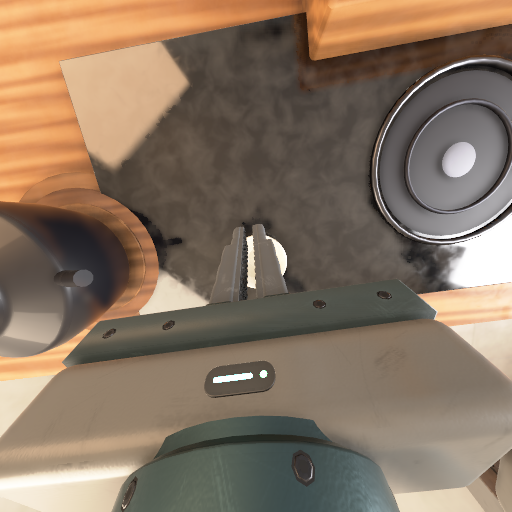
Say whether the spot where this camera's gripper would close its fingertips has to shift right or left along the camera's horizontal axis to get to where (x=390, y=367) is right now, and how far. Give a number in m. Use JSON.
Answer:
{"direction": "right", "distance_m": 0.040}

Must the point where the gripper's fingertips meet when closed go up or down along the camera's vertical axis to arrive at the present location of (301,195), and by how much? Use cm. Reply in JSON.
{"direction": "up", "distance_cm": 11.7}

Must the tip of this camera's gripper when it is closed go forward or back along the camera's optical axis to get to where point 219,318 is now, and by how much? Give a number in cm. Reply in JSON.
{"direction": "back", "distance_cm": 13.4}

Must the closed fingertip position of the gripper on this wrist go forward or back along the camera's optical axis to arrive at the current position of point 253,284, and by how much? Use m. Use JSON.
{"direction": "forward", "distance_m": 0.235}

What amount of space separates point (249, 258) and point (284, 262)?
0.089 meters

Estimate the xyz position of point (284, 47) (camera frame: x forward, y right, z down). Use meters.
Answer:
(0.374, 0.056, -0.410)

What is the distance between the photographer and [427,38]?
1.202 ft

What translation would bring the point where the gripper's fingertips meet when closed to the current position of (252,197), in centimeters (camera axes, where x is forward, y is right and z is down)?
(23.2, -0.2, -11.3)

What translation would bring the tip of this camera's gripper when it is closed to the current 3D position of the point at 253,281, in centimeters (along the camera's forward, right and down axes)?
(24.5, 0.0, 8.2)

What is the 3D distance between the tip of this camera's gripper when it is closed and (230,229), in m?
0.259

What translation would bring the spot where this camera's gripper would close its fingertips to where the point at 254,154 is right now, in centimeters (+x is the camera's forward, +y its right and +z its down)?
(21.1, 0.3, -20.2)

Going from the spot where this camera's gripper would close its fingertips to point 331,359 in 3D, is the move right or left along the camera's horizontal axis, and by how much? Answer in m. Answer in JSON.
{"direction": "right", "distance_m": 0.027}

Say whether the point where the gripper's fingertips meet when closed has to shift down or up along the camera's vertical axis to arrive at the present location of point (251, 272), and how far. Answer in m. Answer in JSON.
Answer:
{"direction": "down", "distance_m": 0.062}

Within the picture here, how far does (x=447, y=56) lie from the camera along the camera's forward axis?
0.375 meters

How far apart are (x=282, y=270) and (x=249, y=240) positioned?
10.2cm

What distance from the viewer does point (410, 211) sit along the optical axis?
0.441 meters

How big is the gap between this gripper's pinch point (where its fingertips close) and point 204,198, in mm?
283

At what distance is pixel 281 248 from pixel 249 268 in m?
0.100

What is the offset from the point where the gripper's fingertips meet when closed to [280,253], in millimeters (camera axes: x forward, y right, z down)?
(231, 63, 16)

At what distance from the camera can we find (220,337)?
0.213 ft
